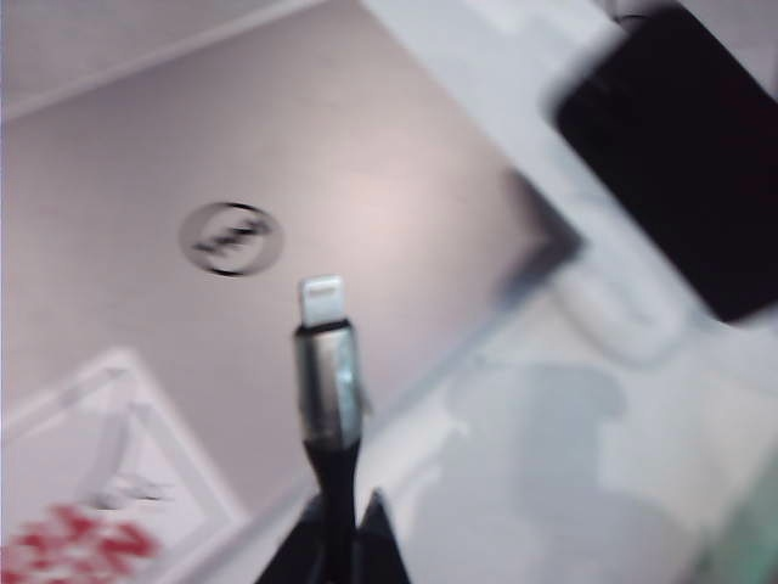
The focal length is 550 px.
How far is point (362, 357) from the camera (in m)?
0.26
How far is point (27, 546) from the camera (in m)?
0.20
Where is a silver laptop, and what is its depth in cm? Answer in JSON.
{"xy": [293, 151], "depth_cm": 29.5}
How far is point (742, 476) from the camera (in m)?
0.30
